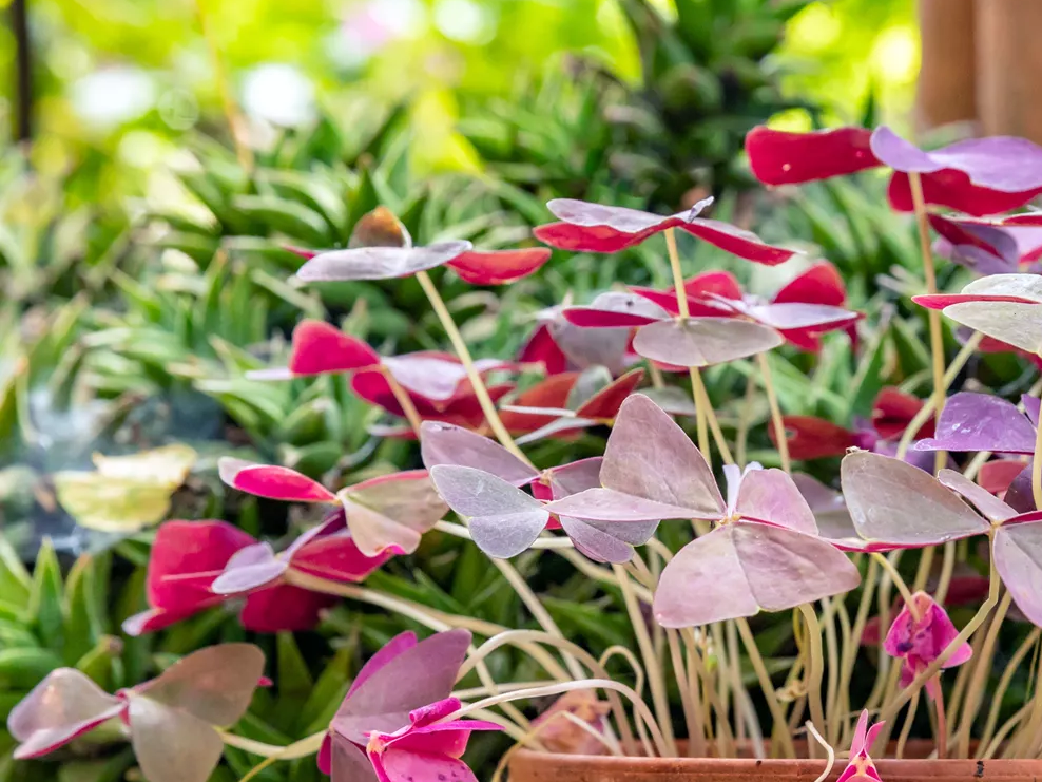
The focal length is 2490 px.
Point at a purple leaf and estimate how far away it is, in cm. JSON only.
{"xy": [749, 574], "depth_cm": 57.9}
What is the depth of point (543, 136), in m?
0.932
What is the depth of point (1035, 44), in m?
1.073
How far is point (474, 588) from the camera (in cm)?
76.0
